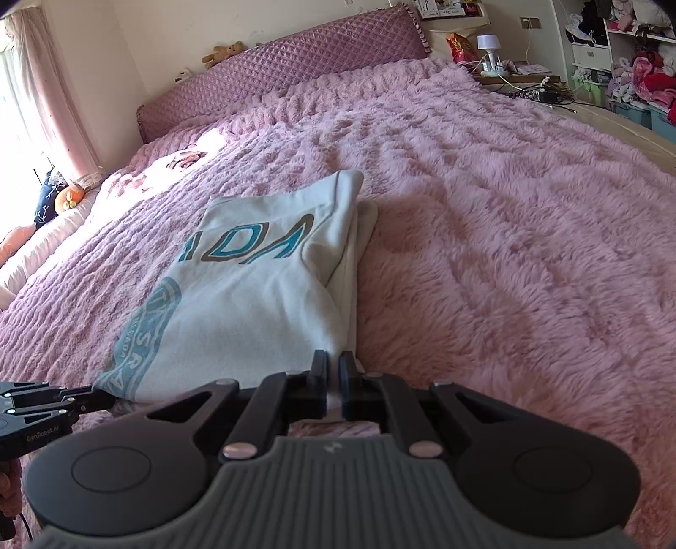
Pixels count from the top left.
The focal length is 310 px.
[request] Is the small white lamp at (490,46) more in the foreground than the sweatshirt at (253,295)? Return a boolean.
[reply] false
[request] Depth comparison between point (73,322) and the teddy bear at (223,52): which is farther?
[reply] the teddy bear at (223,52)
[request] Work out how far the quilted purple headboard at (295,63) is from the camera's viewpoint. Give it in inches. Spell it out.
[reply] sixty-one inches
